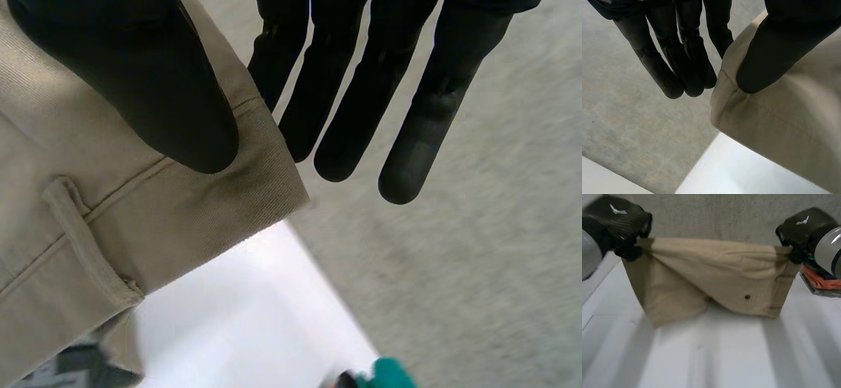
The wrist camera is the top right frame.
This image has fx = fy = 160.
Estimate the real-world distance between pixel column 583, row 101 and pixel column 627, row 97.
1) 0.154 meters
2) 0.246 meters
1
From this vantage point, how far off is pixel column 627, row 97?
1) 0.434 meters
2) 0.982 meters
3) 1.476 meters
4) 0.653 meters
4
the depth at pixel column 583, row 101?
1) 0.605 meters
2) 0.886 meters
1
